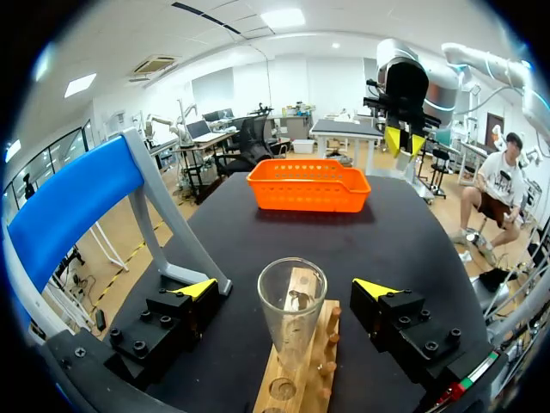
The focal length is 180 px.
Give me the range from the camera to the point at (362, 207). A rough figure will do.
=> Around 44 centimeters.
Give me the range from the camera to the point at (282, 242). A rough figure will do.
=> Around 37 centimeters.
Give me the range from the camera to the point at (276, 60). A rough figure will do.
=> Around 361 centimeters.
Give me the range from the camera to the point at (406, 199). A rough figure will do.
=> Around 47 centimeters.
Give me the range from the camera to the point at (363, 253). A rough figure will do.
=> Around 32 centimeters.
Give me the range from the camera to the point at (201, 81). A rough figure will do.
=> Around 427 centimeters.
